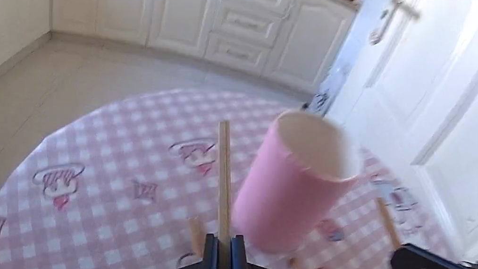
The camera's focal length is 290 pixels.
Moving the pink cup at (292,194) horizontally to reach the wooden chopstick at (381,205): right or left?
Right
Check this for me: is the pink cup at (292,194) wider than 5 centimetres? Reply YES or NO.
YES
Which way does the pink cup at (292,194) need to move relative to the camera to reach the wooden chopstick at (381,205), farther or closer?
Farther
